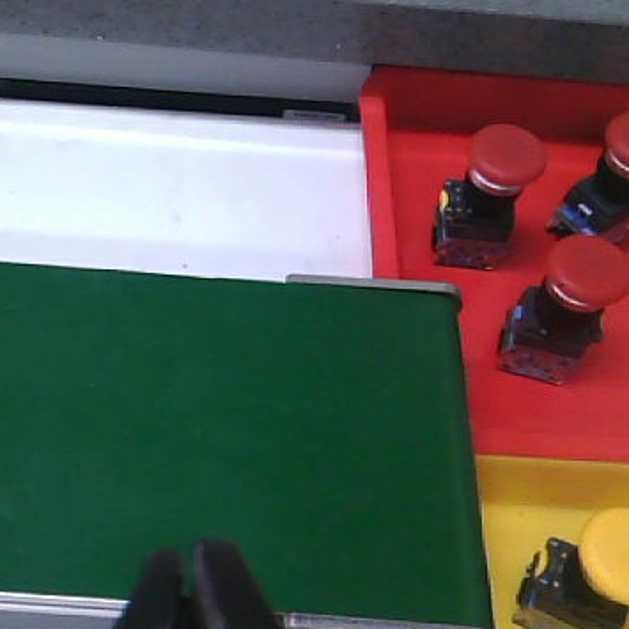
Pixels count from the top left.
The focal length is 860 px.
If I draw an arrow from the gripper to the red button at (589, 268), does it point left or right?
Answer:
right
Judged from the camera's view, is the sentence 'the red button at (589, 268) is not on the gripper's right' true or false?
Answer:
false
